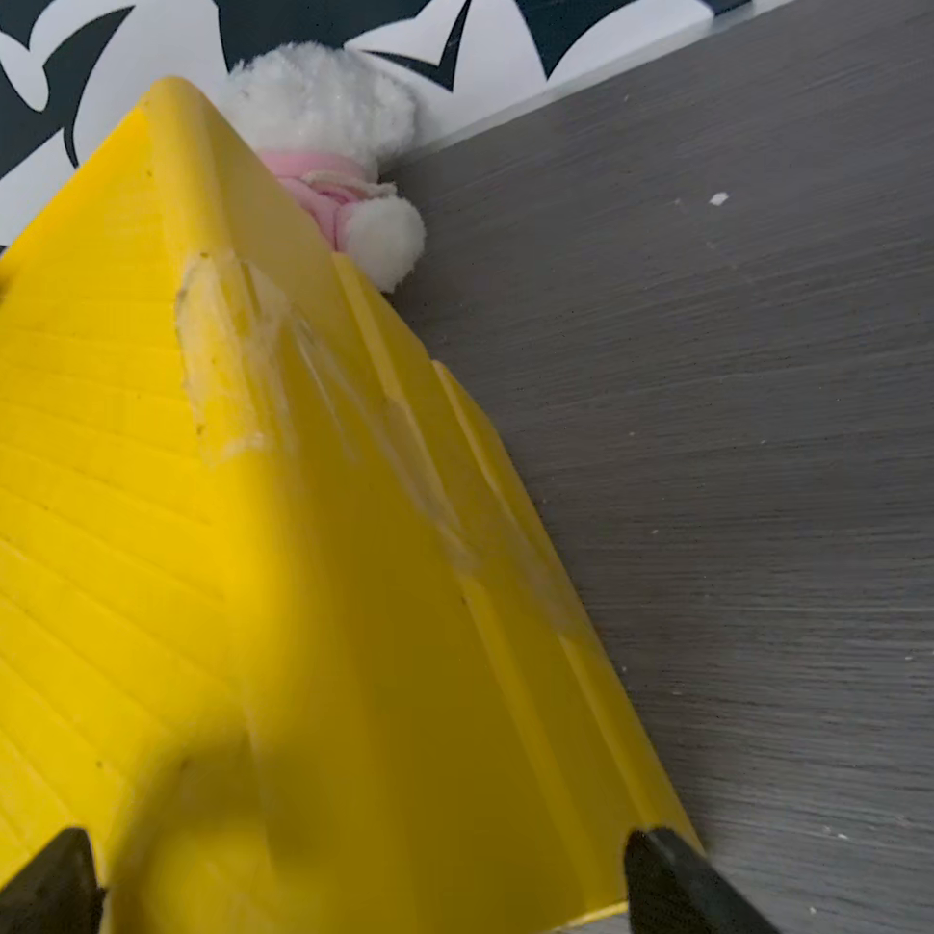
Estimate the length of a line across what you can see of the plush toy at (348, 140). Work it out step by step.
Physical size ≈ 14.3 cm
Opposite edges: (275, 50), (424, 234)
Size in pixels = √((424 − 275)² + (234 − 50)²) = 237 px
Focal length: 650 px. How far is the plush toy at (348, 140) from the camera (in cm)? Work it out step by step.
Depth = focal length × physical size ÷ size in pixels = 650 × 14.3 ÷ 237 = 39.2 cm
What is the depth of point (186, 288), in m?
0.124
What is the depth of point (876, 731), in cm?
22.2
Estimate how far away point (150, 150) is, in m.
0.160
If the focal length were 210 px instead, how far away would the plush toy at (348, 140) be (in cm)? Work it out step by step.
Depth = focal length × physical size ÷ size in pixels = 210 × 14.3 ÷ 237 = 12.7 cm
